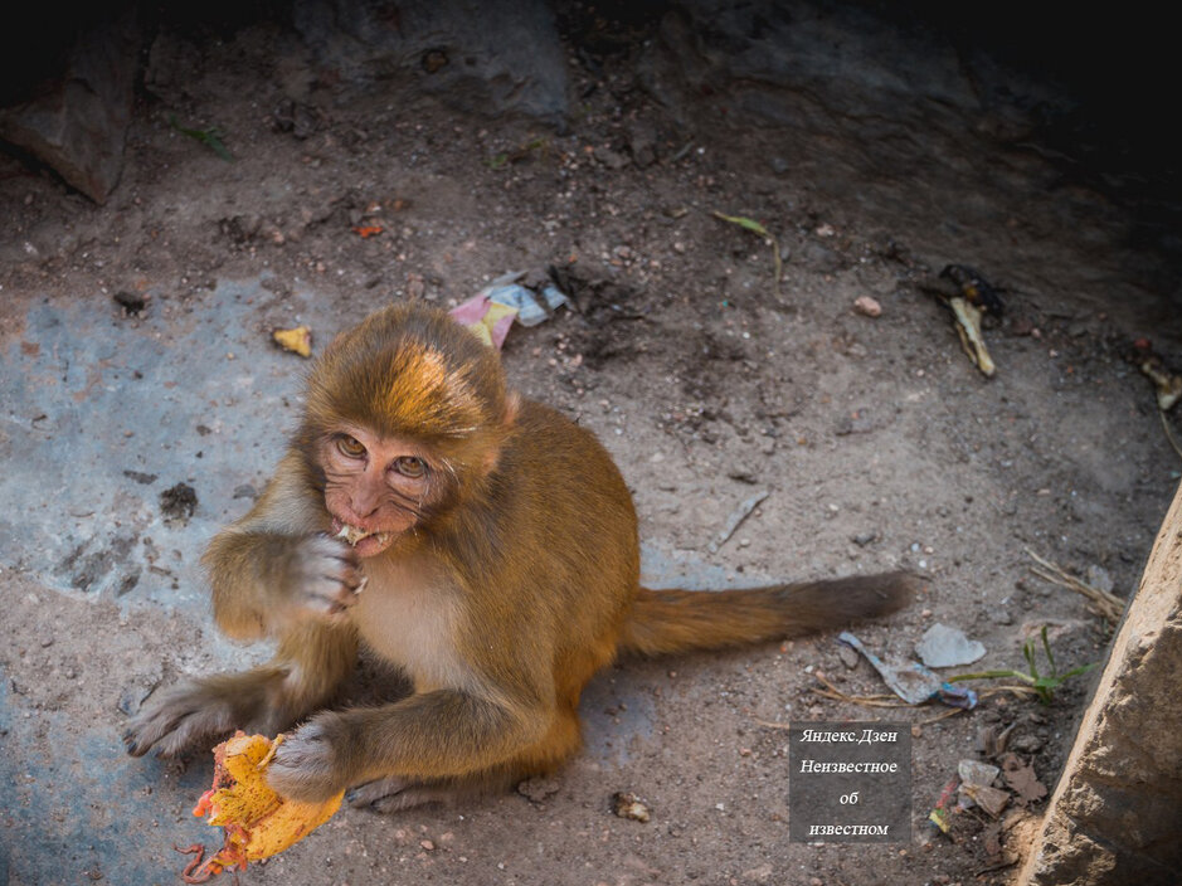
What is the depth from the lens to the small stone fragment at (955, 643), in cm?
427.0
